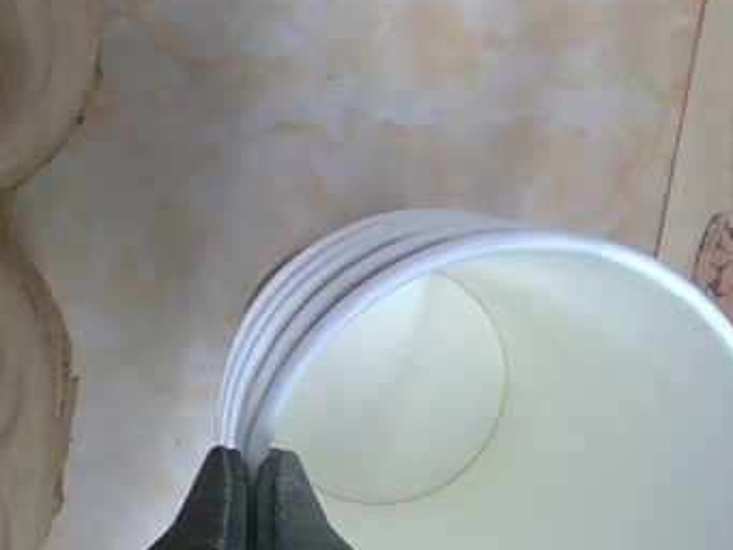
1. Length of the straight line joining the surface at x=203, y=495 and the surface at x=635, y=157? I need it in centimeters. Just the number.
22.0
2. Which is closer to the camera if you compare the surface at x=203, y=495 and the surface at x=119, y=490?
surface at x=203, y=495
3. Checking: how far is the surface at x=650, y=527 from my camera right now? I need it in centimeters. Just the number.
17.5
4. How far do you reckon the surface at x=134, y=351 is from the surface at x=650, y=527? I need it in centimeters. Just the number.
15.7
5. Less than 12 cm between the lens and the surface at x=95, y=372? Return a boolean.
False
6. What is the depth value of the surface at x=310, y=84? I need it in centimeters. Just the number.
27.6
